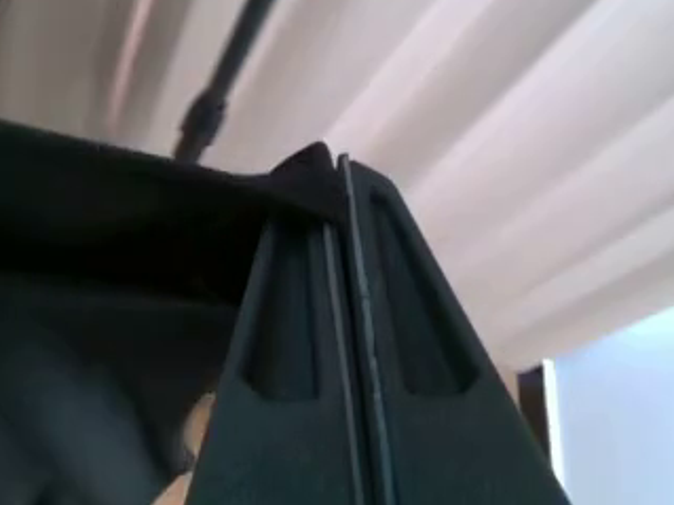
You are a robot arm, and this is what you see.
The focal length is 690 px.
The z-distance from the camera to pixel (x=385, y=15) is 78 cm.
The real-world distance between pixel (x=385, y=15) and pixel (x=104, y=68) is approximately 44 cm.
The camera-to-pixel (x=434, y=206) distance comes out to 110 cm.
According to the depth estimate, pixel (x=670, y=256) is 113 cm from the camera.
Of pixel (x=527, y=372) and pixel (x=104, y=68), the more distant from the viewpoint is pixel (x=527, y=372).
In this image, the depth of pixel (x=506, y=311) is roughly 140 cm.
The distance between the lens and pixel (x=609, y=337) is 139 cm.
